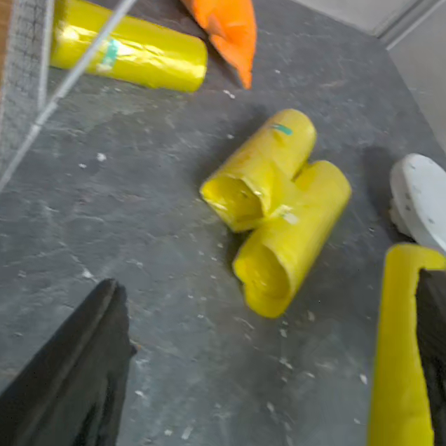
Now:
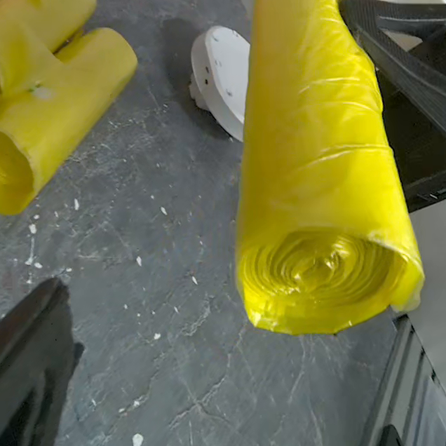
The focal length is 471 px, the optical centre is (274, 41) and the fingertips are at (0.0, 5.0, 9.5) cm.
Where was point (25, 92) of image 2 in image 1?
[279, 217]
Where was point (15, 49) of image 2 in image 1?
[272, 182]
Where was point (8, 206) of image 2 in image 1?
[268, 310]
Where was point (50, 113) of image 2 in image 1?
[297, 234]
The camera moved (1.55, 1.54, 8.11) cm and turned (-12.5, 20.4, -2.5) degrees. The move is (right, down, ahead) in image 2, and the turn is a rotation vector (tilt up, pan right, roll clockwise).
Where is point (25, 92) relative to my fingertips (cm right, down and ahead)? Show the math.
In image 1: (279, 217)
Lens distortion: small
Without the rotation = (279, 217) rotated by (12.5, -20.4, 2.5) degrees = (103, 110)
Disparity in x = 103 - 25 = 78 px
Pixels from centre = 103 - 274 = -171 px
Depth = (focal length * move right - pixels from centre * move ahead) / disparity = (471 * 1.55 - (-171) * 8.11) / 78 = (730.05 - (-1386.81)) / 78 = 2116.86 / 78 = 27.1 cm
Right of the camera = (x - centre x) * depth / focal length = (25 - 274) * 27.1 / 471 = -14.3 cm
Down from the camera = (y - centre y) * depth / focal length = (92 - 41) * 27.1 / 471 = 2.9 cm
Offset = (right, down, depth) - fingertips = (-14.3, 2.9, 27.1) - (0.0, 5.0, 9.5) = (-14.3, -2.1, 17.6) cm
Is that point where the fingertips would close? no
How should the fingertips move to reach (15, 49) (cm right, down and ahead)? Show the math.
In image 1: (272, 182)
Lens distortion: small
Without the rotation = (272, 182) rotated by (12.5, -20.4, 2.5) degrees = (95, 76)
Disparity in x = 95 - 15 = 80 px
Pixels from centre = 95 - 274 = -179 px
Depth = (focal length * move right - pixels from centre * move ahead) / disparity = (471 * 1.55 - (-179) * 8.11) / 80 = (730.05 - (-1451.69)) / 80 = 2181.74 / 80 = 27.3 cm
Right of the camera = (x - centre x) * depth / focal length = (15 - 274) * 27.3 / 471 = -15.0 cm
Down from the camera = (y - centre y) * depth / focal length = (49 - 41) * 27.3 / 471 = 0.5 cm
Offset = (right, down, depth) - fingertips = (-15.0, 0.5, 27.3) - (0.0, 5.0, 9.5) = (-15.0, -4.5, 17.8) cm
Is that point where the fingertips would close? no
